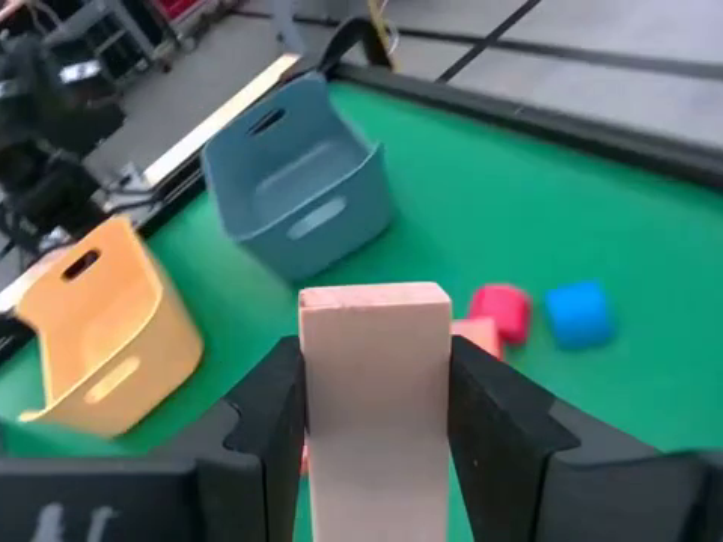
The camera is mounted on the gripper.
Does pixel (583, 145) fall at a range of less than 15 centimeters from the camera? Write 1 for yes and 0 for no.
0

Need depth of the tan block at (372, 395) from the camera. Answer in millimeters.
96 millimeters

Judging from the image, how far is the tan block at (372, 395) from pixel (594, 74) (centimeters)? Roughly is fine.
191 centimeters

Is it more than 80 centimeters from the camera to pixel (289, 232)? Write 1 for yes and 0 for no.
0

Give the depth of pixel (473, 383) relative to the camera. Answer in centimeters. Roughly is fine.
8 centimeters

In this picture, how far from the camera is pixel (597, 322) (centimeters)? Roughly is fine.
29 centimeters

